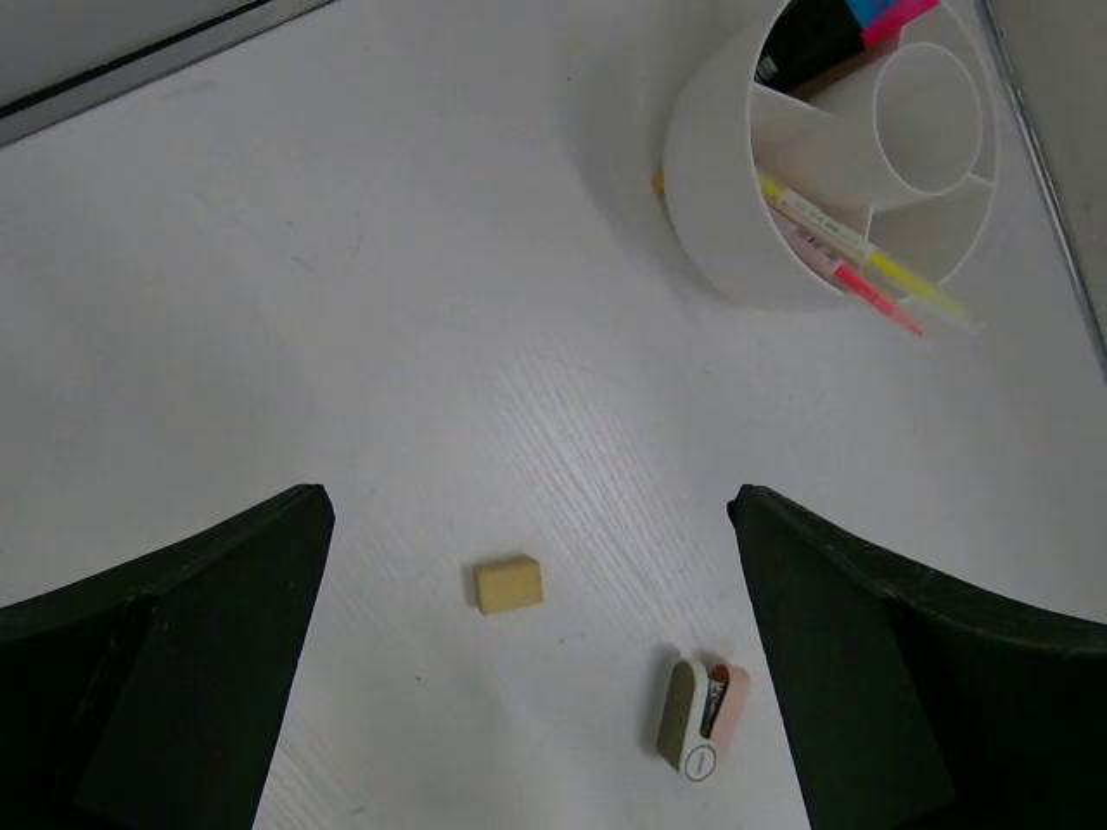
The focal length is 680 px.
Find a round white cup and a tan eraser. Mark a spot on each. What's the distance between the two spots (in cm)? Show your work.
Round white cup: at (902, 139), depth ≈ 31.2 cm
Tan eraser: at (509, 587), depth ≈ 34.2 cm
Offset across the image ≈ 28.3 cm
Depth offset = 34.2 - 31.2 = 3.0 cm
Straight-line distance = √(offset across the image² + depth offset²) = √(28.3² + 3.0²) = 28.5 cm
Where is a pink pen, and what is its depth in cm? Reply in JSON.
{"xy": [817, 255], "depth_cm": 30.1}
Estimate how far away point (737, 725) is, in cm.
41.2
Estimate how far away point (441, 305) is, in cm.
33.1
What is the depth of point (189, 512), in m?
0.299
